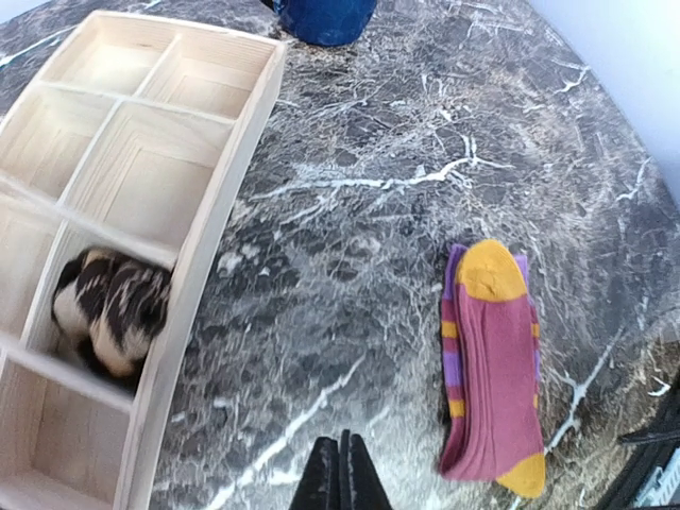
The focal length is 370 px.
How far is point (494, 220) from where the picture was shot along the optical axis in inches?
10.67

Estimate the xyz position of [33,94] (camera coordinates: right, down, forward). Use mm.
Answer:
(-194, -106, 166)

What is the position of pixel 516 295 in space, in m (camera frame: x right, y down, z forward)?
(0.130, 0.028, 0.232)

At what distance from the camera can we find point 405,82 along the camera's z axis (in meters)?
0.30

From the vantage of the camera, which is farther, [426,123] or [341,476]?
[426,123]

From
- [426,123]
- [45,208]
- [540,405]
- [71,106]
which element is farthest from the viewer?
[426,123]

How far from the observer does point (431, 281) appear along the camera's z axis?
0.24 m

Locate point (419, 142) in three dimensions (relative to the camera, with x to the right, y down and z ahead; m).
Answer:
(0.070, -0.091, 0.277)

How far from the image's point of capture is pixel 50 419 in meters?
0.15

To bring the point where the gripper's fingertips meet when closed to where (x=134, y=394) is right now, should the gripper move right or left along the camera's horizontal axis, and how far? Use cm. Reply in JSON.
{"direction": "left", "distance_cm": 9.4}

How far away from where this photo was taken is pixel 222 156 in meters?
0.18

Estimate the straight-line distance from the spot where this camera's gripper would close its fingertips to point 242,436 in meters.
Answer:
0.12

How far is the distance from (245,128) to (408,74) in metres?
0.19

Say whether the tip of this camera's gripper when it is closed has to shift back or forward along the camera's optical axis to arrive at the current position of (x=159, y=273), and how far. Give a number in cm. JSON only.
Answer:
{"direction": "forward", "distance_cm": 5.8}

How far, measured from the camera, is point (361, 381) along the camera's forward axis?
0.684 feet

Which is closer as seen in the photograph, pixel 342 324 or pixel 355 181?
pixel 342 324

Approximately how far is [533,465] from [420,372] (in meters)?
0.12

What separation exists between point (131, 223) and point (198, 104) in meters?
0.10

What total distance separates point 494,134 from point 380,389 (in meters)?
0.25

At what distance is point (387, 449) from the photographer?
198mm

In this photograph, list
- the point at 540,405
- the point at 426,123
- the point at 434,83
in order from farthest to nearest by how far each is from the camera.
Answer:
1. the point at 434,83
2. the point at 426,123
3. the point at 540,405

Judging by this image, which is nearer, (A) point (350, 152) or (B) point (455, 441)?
(B) point (455, 441)

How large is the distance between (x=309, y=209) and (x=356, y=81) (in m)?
0.13

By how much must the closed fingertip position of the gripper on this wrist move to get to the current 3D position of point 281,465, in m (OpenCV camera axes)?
(-0.031, 0.067, 0.092)

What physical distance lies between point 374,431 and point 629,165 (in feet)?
1.55

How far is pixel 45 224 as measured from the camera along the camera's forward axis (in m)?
0.18

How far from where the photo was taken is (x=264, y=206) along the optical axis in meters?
0.23
